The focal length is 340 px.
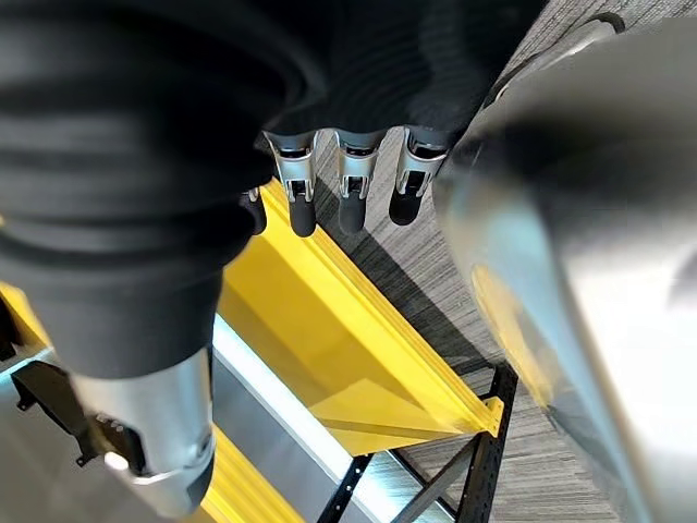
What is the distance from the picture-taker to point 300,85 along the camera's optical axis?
0.062 metres

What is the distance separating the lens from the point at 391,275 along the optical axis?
73.6cm

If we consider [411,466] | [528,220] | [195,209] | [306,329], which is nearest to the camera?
[195,209]

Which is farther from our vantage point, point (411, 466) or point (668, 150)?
point (411, 466)

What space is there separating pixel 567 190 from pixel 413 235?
0.615m

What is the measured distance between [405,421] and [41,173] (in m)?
0.686

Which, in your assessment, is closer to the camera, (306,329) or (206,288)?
(206,288)

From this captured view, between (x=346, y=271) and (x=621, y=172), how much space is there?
0.507 meters

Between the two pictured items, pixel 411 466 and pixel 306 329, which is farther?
pixel 411 466

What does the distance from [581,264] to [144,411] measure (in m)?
0.086

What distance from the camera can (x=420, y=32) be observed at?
64 millimetres

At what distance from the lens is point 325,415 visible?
79.1 cm

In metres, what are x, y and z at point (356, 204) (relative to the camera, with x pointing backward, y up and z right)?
(-0.181, 0.039, 0.013)

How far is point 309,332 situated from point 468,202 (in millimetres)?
599

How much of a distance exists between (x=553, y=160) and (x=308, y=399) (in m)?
0.792

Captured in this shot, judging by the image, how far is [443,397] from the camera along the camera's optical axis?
0.564m

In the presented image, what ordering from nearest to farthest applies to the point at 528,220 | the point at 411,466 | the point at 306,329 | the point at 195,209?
the point at 195,209 < the point at 528,220 < the point at 306,329 < the point at 411,466

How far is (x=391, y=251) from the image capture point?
0.709 metres

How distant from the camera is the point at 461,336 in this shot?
71.1 centimetres

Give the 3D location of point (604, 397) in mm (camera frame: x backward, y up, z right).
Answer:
(-61, -21, 48)

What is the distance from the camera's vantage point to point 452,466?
0.549 m

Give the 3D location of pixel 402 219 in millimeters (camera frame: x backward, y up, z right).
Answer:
(-181, 31, 37)

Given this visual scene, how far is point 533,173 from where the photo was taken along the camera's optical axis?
0.075m
